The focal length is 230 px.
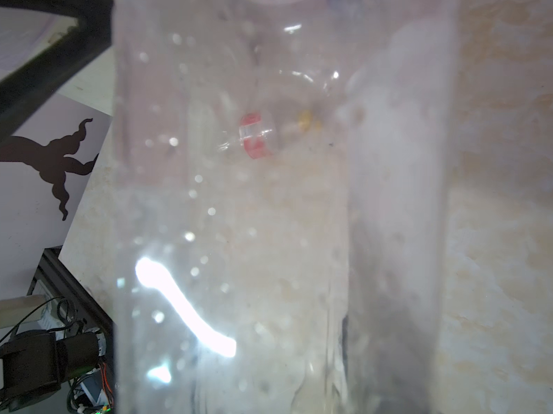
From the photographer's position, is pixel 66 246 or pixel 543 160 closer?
pixel 543 160

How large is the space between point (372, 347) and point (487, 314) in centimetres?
11.5

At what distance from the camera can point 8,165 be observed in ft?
1.56

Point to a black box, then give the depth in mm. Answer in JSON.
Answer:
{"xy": [36, 362], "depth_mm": 326}

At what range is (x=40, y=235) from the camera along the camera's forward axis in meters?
0.56

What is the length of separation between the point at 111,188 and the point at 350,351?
0.58 meters

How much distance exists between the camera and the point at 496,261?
9.55 inches

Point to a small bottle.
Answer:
[257, 138]

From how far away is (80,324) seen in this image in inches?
17.96

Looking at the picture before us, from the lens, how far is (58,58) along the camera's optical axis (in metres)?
0.09

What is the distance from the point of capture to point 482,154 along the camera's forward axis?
258mm

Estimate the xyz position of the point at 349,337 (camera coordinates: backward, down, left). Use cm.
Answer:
(-8.1, 4.1, -2.4)

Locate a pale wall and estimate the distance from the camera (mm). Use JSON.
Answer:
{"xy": [0, 221], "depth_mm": 494}

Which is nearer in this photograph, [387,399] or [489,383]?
[387,399]

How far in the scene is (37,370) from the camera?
324 millimetres

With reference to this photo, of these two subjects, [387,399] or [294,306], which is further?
[294,306]

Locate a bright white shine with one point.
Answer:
(181, 305)

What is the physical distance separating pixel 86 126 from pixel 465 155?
76.4cm

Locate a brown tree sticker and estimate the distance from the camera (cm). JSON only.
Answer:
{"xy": [54, 157], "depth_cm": 53.5}

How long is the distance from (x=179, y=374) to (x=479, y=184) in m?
0.32

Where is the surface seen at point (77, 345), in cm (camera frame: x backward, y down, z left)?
(-38.8, 21.5, 33.0)

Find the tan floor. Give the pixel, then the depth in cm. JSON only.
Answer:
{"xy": [524, 214], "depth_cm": 23.9}

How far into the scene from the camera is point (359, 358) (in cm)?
7.2
